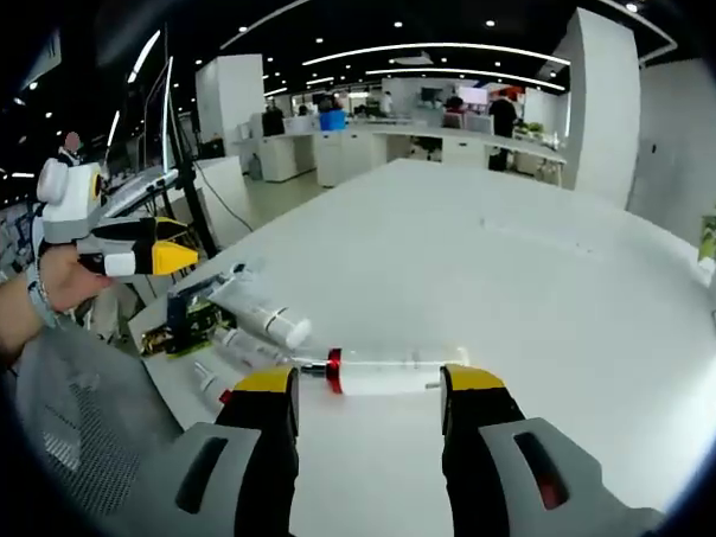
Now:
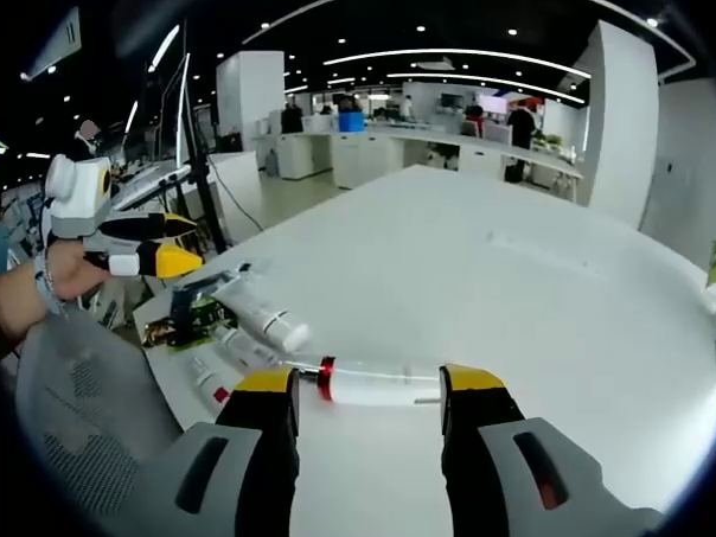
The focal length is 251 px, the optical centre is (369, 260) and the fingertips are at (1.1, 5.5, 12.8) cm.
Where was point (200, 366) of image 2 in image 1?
[202, 371]
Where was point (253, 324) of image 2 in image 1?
[252, 323]
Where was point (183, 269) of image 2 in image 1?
[180, 265]
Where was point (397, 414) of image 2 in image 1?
[407, 401]
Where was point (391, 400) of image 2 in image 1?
[401, 387]
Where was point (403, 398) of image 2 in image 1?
[413, 384]
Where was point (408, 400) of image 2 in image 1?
[418, 385]
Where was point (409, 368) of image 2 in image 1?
[417, 353]
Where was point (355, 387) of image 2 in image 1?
[363, 377]
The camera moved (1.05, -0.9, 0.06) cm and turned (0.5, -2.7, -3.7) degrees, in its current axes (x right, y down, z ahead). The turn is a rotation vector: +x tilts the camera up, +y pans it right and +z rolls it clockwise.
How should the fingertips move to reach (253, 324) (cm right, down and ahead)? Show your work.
Match in image 1: (252, 323)
Lens distortion: small
With the camera's turn undone = (252, 323) rotated by (-0.5, 2.7, 3.7) degrees = (262, 317)
Disparity in x = 262 - 253 = 9 px, too small to triangulate
Estimated depth ≈ 28.0 cm
Right of the camera ≈ -14.5 cm
Down from the camera ≈ 7.9 cm
Offset = (right, down, depth) - fingertips = (-14.5, 7.9, 28.0) - (1.1, 5.5, 12.8) = (-15.6, 2.4, 15.2) cm
Between the fingers? no
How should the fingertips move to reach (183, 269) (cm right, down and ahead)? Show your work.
Match in image 1: (180, 265)
Lens distortion: large, but it has little effect on this depth
With the camera's turn undone = (180, 265) rotated by (-0.5, 2.7, 3.7) degrees = (198, 256)
Disparity in x = 198 - 183 = 15 px
Pixels from centre = 198 - 369 = -171 px
Depth = (focal length × move right - pixels from centre × move ahead) / disparity = (251 × 1.05 - (-171) × 0.06) / 15 = (263.55 - (-10.26)) / 15 = 273.81 / 15 = 18.3 cm
Right of the camera ≈ -17.1 cm
Down from the camera ≈ 0.9 cm
Offset = (right, down, depth) - fingertips = (-17.1, 0.9, 18.3) - (1.1, 5.5, 12.8) = (-18.2, -4.6, 5.5) cm
Between the fingers? no
